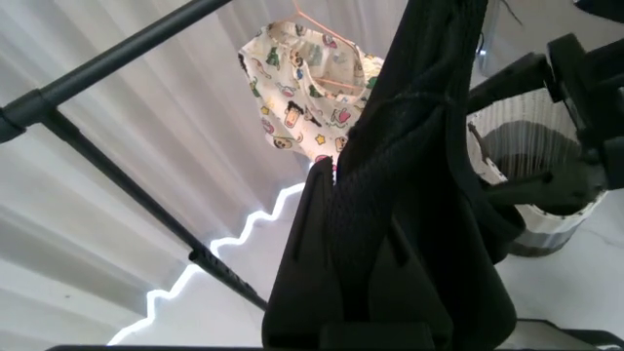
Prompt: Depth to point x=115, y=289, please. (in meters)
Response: 1.27 meters.

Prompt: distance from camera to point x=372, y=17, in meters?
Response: 1.23 meters.

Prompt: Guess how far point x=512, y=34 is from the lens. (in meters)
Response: 1.60 meters.

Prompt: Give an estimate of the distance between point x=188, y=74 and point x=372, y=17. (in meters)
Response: 0.73 meters.

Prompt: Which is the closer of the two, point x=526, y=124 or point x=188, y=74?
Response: Point x=188, y=74.

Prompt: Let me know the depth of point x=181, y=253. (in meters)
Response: 1.36 meters.

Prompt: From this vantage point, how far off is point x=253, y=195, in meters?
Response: 1.45 meters.

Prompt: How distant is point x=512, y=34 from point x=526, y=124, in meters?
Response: 0.71 meters.

